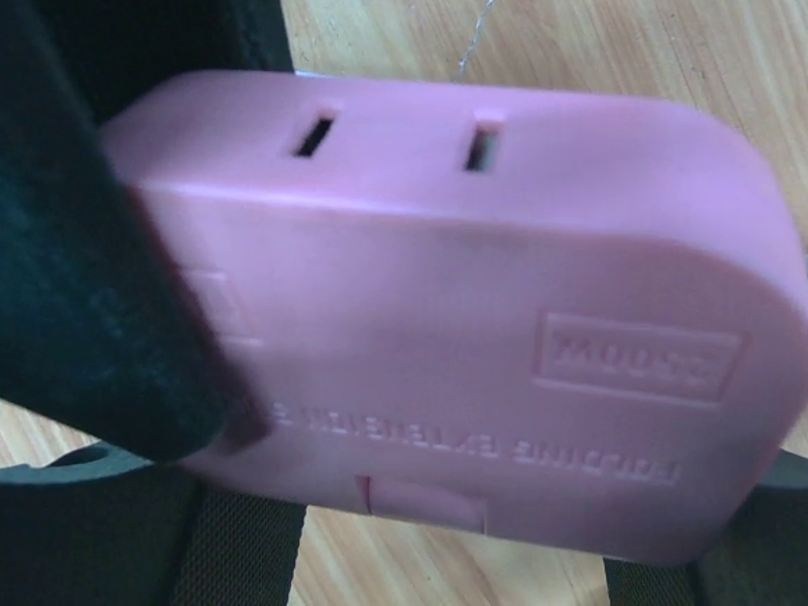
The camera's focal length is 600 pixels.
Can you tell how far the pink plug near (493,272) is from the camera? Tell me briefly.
The pink plug is at a depth of 39 mm.

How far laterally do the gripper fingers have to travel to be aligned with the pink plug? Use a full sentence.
Seen from the wrist camera, the pink plug is offset from the fingertips by 7 mm right.

